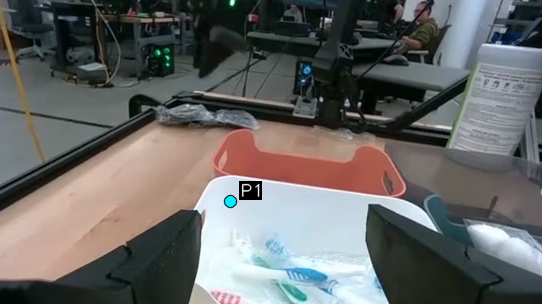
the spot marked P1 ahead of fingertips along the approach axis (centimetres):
19.3
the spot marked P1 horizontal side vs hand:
left
